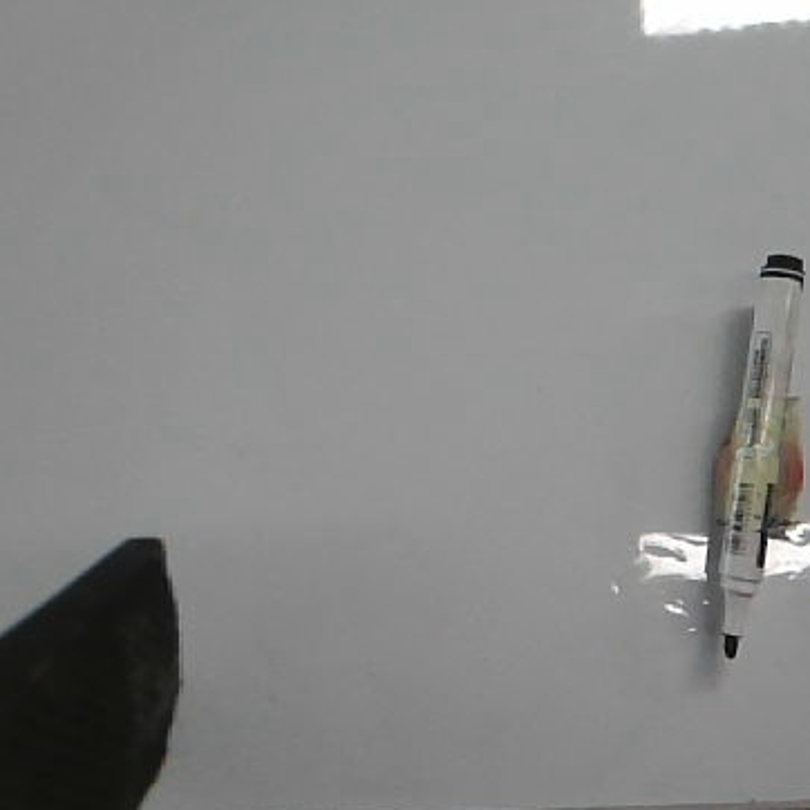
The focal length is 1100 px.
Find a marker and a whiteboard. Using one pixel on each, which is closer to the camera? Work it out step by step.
Marker: at (750, 488), depth ≈ 37.3 cm
Whiteboard: at (278, 218), depth ≈ 42.3 cm
Compare the depths: 37.3 < 42.3
Closer to the camera: marker
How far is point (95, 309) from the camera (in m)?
0.417
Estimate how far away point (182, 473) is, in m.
0.402
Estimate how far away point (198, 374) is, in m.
0.410
